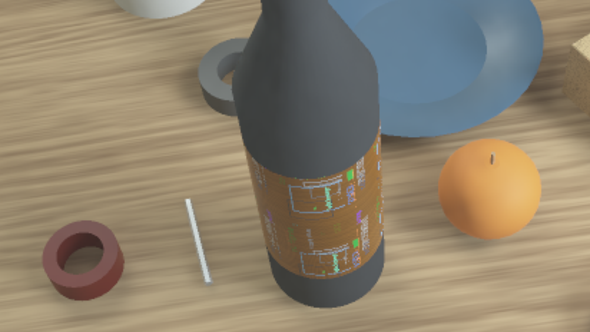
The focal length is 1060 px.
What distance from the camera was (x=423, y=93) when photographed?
0.764m

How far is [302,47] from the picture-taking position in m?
0.499

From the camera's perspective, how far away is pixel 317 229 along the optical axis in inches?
23.53

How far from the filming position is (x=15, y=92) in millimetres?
805

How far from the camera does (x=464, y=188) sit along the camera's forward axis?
65.8 centimetres
